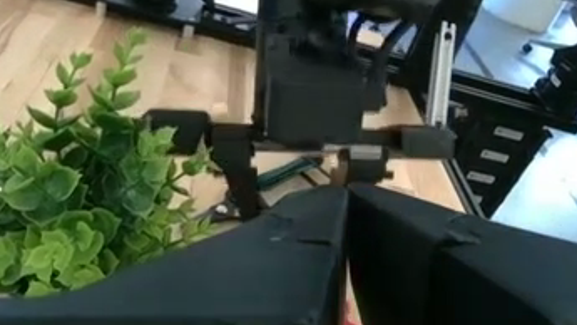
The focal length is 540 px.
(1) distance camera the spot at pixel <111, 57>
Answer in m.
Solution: 0.574 meters.
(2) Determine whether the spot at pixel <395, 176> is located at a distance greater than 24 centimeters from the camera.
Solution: Yes.
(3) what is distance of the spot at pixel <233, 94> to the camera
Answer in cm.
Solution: 59.3 centimeters.
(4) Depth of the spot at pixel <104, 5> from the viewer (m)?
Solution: 0.643 meters.
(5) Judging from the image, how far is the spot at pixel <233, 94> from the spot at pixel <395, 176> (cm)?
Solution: 19.5 centimeters.
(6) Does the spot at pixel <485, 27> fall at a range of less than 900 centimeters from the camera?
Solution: Yes.
